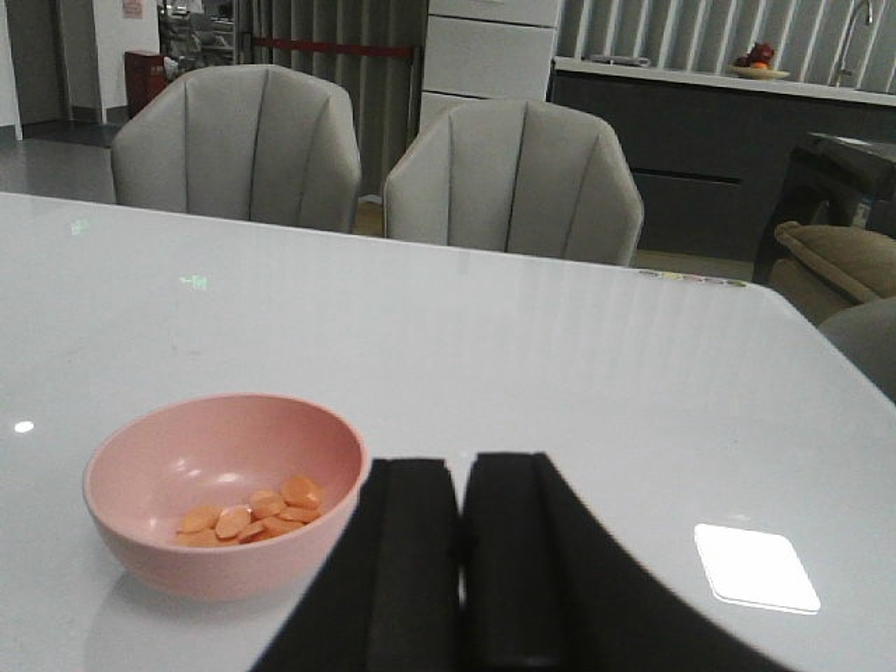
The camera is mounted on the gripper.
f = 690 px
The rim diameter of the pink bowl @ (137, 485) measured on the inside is 13.2cm.
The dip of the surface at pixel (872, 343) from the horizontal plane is 53°.
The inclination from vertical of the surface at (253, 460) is 23°.
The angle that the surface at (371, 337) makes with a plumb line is 90°.
